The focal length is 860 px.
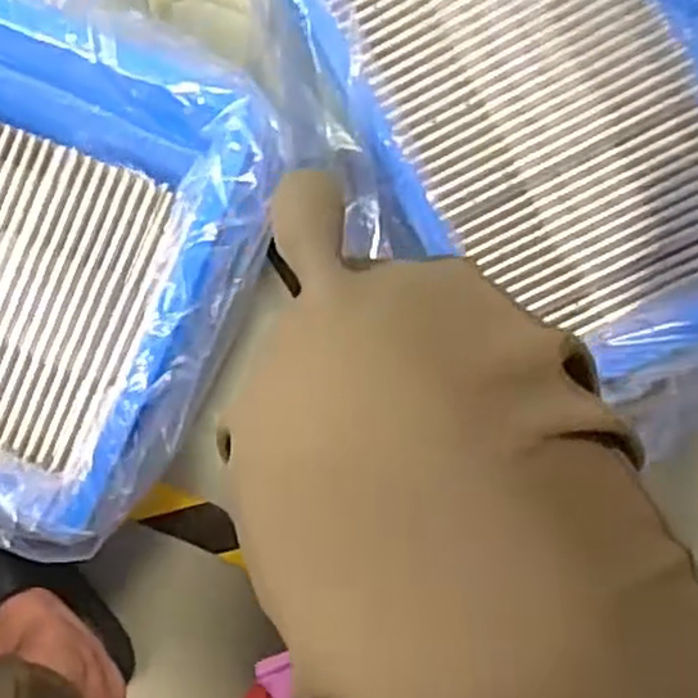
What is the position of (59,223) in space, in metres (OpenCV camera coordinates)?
(-0.203, -0.088, 0.573)

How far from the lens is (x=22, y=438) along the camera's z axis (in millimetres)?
569

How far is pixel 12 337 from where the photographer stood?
0.572m

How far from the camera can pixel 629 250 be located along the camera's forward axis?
2.331 feet

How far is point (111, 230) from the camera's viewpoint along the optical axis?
57.3 centimetres

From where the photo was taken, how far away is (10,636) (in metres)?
0.635

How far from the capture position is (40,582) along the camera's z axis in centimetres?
66.6

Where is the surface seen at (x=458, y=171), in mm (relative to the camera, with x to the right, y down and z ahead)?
(78, -136, 690)

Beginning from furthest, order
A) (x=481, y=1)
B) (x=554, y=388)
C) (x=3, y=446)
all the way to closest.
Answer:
(x=481, y=1)
(x=3, y=446)
(x=554, y=388)

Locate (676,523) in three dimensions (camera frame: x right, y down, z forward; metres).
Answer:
(0.268, 0.149, 0.794)

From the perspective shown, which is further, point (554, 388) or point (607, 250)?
point (607, 250)

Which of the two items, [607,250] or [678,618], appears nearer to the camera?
[678,618]

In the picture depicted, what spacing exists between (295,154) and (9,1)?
217mm

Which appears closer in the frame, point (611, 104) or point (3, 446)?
point (3, 446)

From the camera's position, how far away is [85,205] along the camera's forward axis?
22.60 inches

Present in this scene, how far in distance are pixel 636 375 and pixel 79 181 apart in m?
0.412

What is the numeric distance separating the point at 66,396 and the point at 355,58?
12.33 inches

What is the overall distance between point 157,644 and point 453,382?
636mm

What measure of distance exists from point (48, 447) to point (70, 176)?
0.623 feet

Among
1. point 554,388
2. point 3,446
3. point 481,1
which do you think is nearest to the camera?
point 554,388

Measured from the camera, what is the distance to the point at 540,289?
0.708 metres

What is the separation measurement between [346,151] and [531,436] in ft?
1.268

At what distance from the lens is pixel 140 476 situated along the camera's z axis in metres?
0.550
